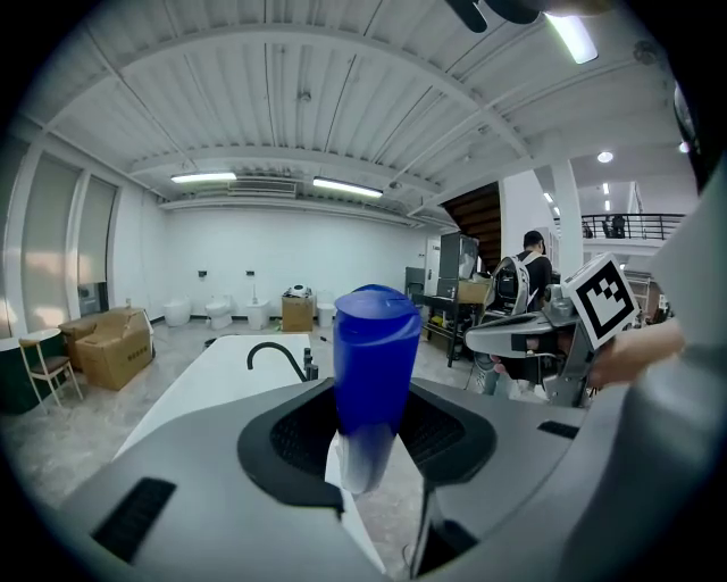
Question: Length of the straight line joining the point at x=266, y=300 and the blue bottle located at x=372, y=367?
Answer: 3.84 m

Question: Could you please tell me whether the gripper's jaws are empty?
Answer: No, the jaws are holding something.

Question: Which sits in front relative to the camera, the point at x=266, y=300 or the blue bottle located at x=372, y=367?
Answer: the blue bottle located at x=372, y=367

Question: In this picture, how far from the camera is the point at x=319, y=252?
Answer: 3.76 m

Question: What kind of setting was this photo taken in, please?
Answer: A large indoor room with white walls

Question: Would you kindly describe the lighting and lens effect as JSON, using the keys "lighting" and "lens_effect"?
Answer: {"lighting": "bright indoor lighting with ceiling lights", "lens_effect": "fisheye distortion with dark corners"}

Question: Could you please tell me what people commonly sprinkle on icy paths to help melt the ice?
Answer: Salt

